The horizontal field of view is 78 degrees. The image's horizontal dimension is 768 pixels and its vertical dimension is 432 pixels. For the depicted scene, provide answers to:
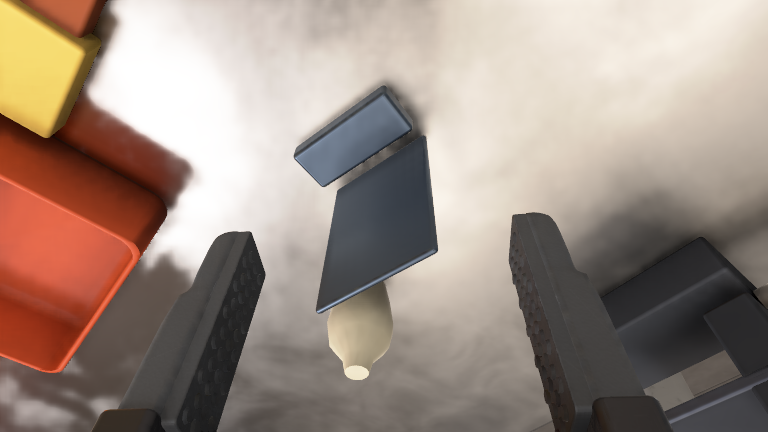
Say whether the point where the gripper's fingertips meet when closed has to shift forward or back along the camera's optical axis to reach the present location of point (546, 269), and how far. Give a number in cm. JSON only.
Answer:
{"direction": "back", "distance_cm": 2.6}

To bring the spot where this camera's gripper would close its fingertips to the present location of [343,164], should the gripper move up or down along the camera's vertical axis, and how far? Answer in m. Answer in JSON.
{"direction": "up", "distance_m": 0.032}

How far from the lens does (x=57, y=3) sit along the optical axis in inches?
6.89

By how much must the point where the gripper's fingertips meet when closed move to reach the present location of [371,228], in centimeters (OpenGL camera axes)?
(-0.4, 0.3, -5.7)

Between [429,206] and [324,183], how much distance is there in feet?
0.224

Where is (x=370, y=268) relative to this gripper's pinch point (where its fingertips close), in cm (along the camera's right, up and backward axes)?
(-0.4, -1.1, -3.8)

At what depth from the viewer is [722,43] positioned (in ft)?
0.623

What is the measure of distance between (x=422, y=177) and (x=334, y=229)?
0.153 feet

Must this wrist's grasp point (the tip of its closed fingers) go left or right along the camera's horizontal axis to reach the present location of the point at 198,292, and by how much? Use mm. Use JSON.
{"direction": "left", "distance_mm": 42}

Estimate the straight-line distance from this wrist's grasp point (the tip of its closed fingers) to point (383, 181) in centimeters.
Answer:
8.3

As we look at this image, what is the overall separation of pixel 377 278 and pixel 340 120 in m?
0.078

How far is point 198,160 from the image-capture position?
228mm

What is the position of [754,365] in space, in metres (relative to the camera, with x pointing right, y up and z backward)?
(0.155, -0.062, -0.198)

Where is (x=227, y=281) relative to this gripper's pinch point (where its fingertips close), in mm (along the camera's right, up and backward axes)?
(-36, -7, 18)

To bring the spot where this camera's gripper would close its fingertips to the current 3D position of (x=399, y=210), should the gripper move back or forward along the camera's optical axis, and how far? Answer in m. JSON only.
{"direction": "forward", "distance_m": 0.053}

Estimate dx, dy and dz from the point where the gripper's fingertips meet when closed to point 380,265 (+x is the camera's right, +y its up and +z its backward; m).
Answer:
(-0.001, -0.009, -0.036)

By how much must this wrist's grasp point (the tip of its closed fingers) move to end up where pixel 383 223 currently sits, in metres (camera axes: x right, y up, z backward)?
(0.000, 0.005, -0.054)

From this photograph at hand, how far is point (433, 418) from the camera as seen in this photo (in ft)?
1.186

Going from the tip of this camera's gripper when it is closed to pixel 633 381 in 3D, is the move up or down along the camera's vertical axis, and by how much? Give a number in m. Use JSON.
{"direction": "down", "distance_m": 0.020}

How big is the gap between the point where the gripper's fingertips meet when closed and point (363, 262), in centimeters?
4.6
